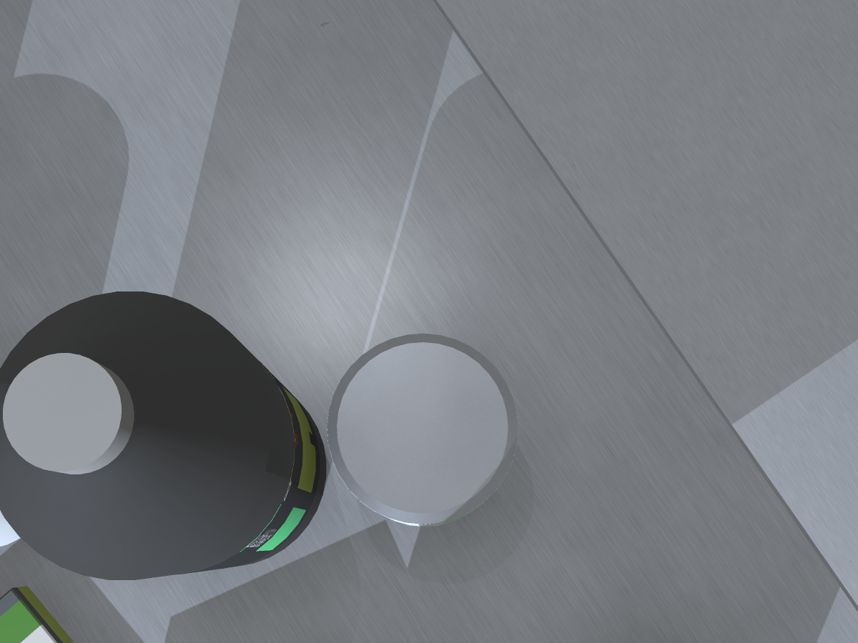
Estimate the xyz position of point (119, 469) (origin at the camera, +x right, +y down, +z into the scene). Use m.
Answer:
(-0.083, 0.040, 0.402)

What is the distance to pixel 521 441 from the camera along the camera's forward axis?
0.687 m

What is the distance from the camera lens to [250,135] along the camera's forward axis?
0.709 metres

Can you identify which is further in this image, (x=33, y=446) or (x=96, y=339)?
(x=96, y=339)

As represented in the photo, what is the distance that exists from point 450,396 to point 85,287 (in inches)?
8.28

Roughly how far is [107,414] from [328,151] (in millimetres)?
347

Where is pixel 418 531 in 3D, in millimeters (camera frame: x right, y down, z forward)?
(-5, 95, 682)

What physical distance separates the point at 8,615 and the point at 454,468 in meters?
0.218

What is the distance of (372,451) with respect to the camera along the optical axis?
0.577 m

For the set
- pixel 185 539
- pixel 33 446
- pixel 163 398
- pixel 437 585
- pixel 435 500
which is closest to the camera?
pixel 33 446

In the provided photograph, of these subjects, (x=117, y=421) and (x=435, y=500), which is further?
(x=435, y=500)

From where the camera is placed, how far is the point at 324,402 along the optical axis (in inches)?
27.17

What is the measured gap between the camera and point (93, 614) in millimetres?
677

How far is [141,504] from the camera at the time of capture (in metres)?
0.418

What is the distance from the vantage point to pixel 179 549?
442mm

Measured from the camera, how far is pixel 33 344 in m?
0.444

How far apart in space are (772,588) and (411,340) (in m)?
0.218
